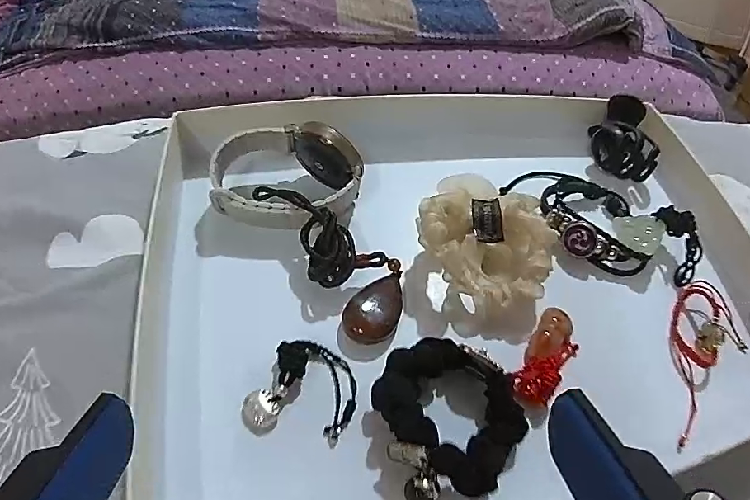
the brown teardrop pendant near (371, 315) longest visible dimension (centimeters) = 3.4
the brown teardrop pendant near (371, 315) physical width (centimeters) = 2.2
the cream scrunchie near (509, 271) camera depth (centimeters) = 23.6
